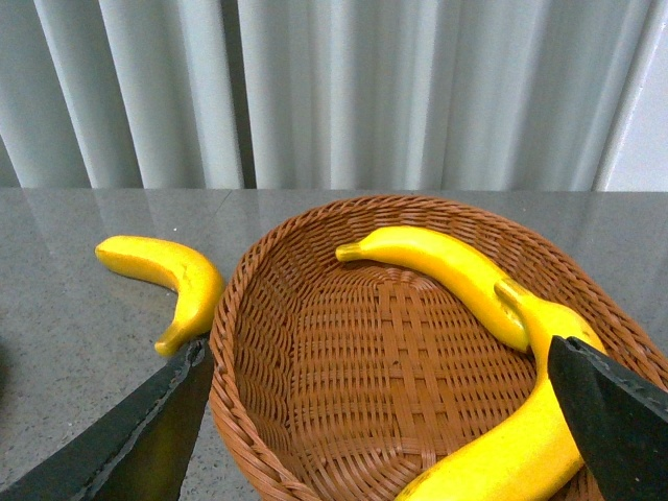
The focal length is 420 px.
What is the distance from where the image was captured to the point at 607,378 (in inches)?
3.19

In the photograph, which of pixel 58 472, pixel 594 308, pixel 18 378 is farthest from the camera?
pixel 18 378

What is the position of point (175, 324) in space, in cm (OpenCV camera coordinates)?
(-12.1, 5.2, 31.6)

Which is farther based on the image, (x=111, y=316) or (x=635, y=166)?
(x=635, y=166)

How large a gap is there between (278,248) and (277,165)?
1.022 feet

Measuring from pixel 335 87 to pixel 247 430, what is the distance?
0.487 meters

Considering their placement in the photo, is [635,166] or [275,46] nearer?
[275,46]

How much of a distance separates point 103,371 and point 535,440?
0.289m

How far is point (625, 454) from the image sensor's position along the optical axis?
7.8 cm

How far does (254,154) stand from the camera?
0.613 meters

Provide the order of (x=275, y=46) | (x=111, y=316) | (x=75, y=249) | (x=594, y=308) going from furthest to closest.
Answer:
(x=275, y=46)
(x=75, y=249)
(x=111, y=316)
(x=594, y=308)

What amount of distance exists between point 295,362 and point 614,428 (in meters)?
0.234

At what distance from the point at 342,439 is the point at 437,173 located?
1.621 ft

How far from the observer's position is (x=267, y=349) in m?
0.285

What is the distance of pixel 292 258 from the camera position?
36.8 centimetres

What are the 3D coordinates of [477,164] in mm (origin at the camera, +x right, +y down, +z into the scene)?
(221, -141, 641)

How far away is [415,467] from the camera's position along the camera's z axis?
0.230m

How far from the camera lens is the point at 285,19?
0.537m

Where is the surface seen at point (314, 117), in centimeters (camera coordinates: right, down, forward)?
(-2.9, -20.3, 61.0)

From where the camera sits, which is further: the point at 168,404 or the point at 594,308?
the point at 594,308

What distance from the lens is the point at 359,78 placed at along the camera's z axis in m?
0.563

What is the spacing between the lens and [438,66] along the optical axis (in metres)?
0.554

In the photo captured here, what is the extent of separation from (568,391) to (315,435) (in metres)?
0.180
